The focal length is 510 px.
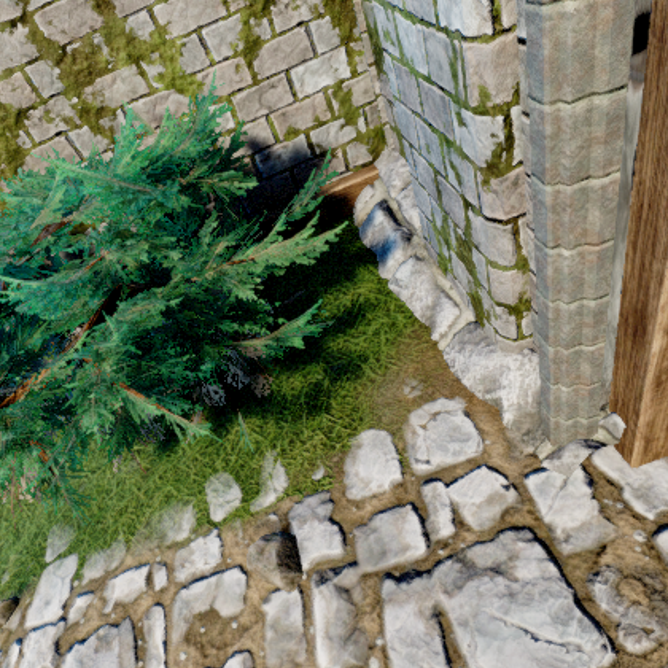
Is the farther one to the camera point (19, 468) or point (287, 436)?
point (287, 436)

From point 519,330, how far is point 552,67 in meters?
1.16

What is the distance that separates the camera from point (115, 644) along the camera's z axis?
6.99 ft

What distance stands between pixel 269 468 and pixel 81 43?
2568mm

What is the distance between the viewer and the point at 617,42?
3.28 ft

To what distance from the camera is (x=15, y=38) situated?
282 centimetres

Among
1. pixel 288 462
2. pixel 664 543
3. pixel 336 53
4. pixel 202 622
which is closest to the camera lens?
pixel 664 543

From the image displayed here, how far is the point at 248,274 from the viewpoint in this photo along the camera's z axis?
2519 mm

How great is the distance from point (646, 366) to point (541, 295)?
368 mm

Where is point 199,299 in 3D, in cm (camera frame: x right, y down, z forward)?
(-64, -15, 240)

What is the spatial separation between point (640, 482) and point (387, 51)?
1.91 meters

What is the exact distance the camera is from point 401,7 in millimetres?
1792

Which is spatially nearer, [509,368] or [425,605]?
[425,605]

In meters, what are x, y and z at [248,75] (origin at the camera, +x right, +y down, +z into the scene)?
(-0.53, -1.57, 3.20)

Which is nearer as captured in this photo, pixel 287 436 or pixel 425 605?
pixel 425 605

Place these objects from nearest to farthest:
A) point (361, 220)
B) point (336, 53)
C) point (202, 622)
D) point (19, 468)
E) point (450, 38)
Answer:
point (450, 38) < point (19, 468) < point (202, 622) < point (336, 53) < point (361, 220)

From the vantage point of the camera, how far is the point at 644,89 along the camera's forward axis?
1.11m

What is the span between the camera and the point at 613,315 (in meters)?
1.58

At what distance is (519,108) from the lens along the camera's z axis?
1494mm

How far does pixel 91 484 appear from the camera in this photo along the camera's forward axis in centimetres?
290

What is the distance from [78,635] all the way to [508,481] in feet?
6.70

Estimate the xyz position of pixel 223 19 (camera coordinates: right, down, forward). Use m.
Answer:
(-0.64, -1.78, 3.00)

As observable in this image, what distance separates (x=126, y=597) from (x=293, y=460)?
3.27ft
